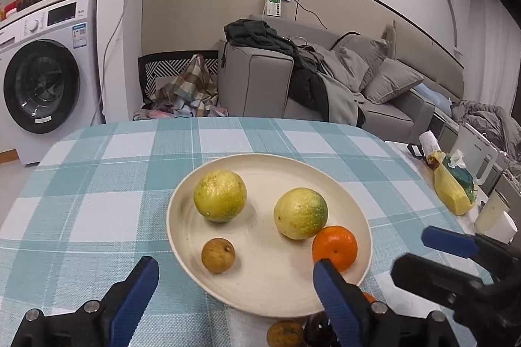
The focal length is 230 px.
Query: How wide should I open the fingers to get around the small brown fruit, in cm? Number only.
Result: 3
Query: From the camera's point of view, which is nearer: the checked counter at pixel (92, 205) or the cream plate?
Result: checked counter
Query: Estimate the camera's range to the small brown fruit. Report lengths in cm. Number only.
Result: 17
